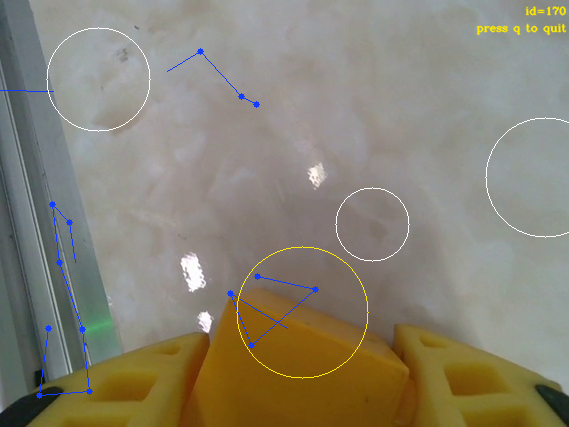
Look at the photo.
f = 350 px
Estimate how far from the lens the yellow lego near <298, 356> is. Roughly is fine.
Along the camera's viewing axis, the yellow lego near <298, 356> is 7 cm out.
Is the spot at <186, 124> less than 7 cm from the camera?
no
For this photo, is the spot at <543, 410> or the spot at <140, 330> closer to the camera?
Between the spot at <543, 410> and the spot at <140, 330>, the lens is nearest to the spot at <543, 410>.
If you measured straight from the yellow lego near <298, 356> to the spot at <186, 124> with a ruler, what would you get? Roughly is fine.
The distance from the yellow lego near <298, 356> to the spot at <186, 124> is 8 cm.
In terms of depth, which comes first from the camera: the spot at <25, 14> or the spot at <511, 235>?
Between the spot at <511, 235> and the spot at <25, 14>, the nearer to the camera turns out to be the spot at <511, 235>.
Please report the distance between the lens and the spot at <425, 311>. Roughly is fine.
Looking through the camera, the spot at <425, 311> is about 10 cm away.
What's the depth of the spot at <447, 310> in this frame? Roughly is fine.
From the viewpoint of this photo, the spot at <447, 310> is 10 cm away.
